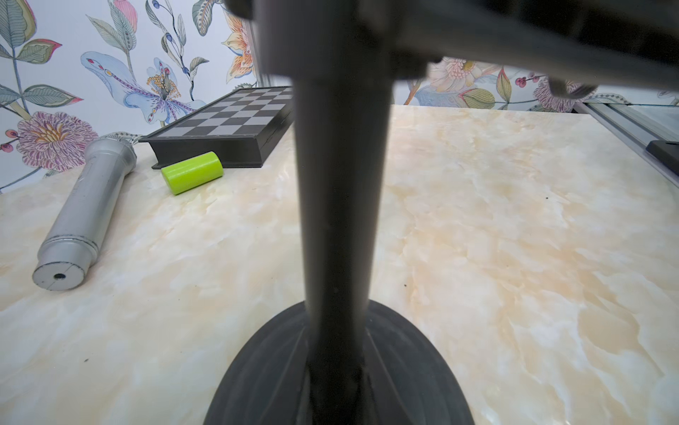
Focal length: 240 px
Q: The green cylinder sits on which side of the fingers, left or right?
A: Left
Q: What is the Euclidean distance from the gripper fingertips to the chessboard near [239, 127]?
A: 316 mm
Q: How much does the wrist need to advance for the fingertips to be even with the green cylinder?
A: 200 mm
